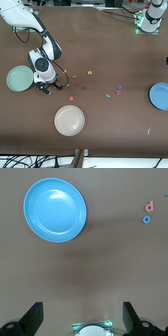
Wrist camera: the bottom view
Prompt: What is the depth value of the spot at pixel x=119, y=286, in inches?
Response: Approximately 22.4 inches.

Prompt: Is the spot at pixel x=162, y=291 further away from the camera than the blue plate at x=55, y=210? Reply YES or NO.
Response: YES.

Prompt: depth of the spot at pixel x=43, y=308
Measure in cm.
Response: Approximately 62.6 centimeters.

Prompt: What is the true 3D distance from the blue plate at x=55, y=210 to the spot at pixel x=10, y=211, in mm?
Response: Approximately 151 millimeters.

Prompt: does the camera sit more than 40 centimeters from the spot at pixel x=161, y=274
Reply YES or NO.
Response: YES.

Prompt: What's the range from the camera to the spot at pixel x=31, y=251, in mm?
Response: Approximately 521 millimeters.

